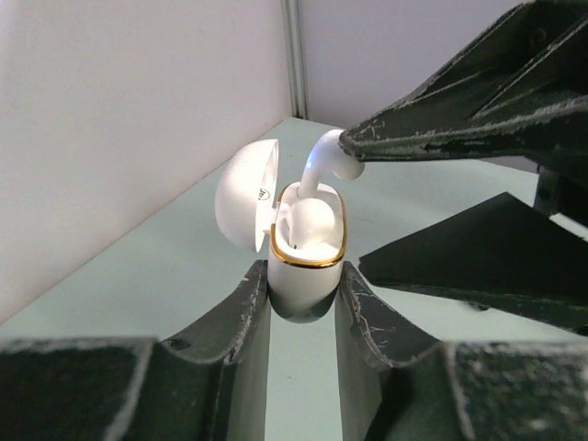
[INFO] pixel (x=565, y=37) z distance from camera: 4.3 in.
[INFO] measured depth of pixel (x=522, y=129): 3.7 in.
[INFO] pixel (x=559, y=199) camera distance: 5.8 in.
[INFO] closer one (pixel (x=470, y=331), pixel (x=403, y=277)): Pixel (x=403, y=277).
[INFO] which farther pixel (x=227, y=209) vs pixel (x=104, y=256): Pixel (x=104, y=256).
